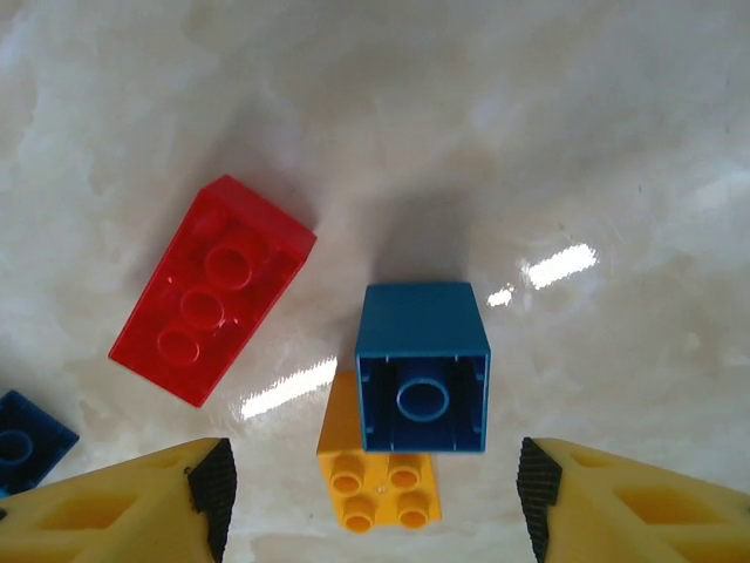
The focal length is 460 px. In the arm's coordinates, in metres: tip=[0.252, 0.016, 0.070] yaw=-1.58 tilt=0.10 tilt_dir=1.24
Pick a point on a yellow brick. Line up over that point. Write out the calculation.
Yellow brick: pixel (376, 489)
Where the gripper would land: (386, 386)
Gap right in the picture ≈ -0.003 m
Gap up in the picture ≈ -0.036 m
Picture right, in the arm's axes = (cos(yaw), sin(yaw)) = (cos(-1.58), sin(-1.58)) = (-0.009, -1.000)
Picture up, in the arm's axes = (-sin(yaw), cos(yaw)) = (1.000, -0.009)
Move = gap right · picture right + gap up · picture up = -0.003 · (-0.009, -1.000) + (-0.036) · (1.000, -0.009) = (-0.036, 0.003) m
Goal = tip + move = (0.252, 0.016) + (-0.036, 0.003) = (0.216, 0.019) m
Distance to move = √((-0.036)² + 0.003²) = 0.036 m
Lined up already (within 0.02 m)? 0.036 ≥ 0.02, so no
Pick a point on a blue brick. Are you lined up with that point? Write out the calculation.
Blue brick: pixel (423, 346)
Where the gripper would land: (386, 386)
Gap right in the picture ≈ 0.009 m
Gap up in the picture ≈ 0.014 m
Picture right, in the arm's axes = (cos(yaw), sin(yaw)) = (cos(-1.58), sin(-1.58)) = (-0.009, -1.000)
Picture up, in the arm's axes = (-sin(yaw), cos(yaw)) = (1.000, -0.009)
Move = gap right · picture right + gap up · picture up = 0.009 · (-0.009, -1.000) + 0.014 · (1.000, -0.009) = (0.014, -0.009) m
Goal = tip + move = (0.252, 0.016) + (0.014, -0.009) = (0.266, 0.007) m
Distance to move = √(0.014² + (-0.009)²) = 0.017 m
Lined up (within 0.02 m)? 0.017 < 0.02, so yes
